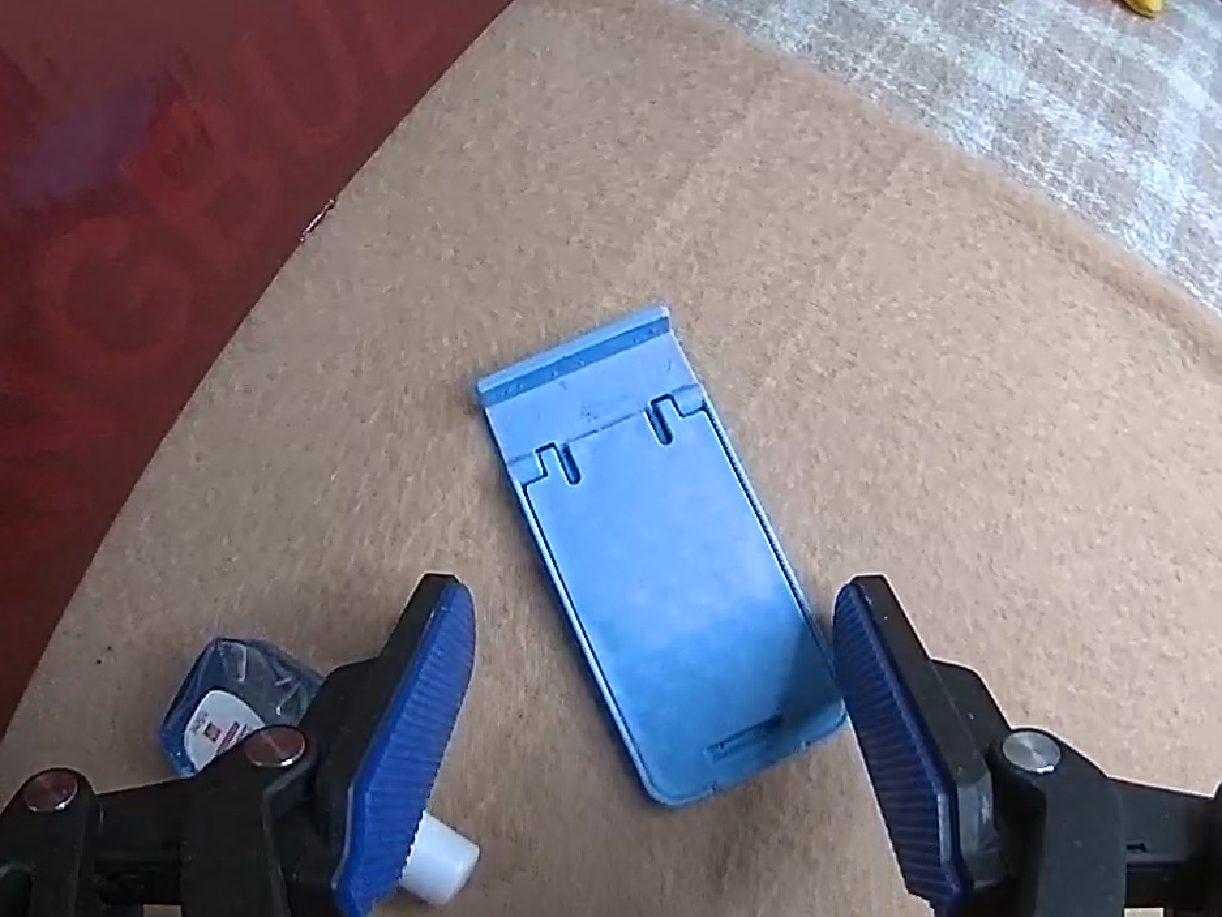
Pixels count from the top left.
I'd like the real length of the blue phone stand, please. Use mm. Answer in a sentence.

Judging from the image, the blue phone stand is about 78 mm long.

Camera distance of the tan table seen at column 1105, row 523, in mm? Answer in a sentence.

The range from the camera to the tan table is 132 mm.

Would you mind estimating how wide the blue phone stand is, in mm? Answer in a sentence.

The blue phone stand is roughly 36 mm across.

Distance of the blue phone stand from the lens, in mm? Answer in a sentence.

Measured from the camera, the blue phone stand is 127 mm away.

So how far is the blue phone stand seen at column 661, row 575 from the tan table, in mm? Answer in a sentence.

From the blue phone stand to the tan table it is 84 mm.

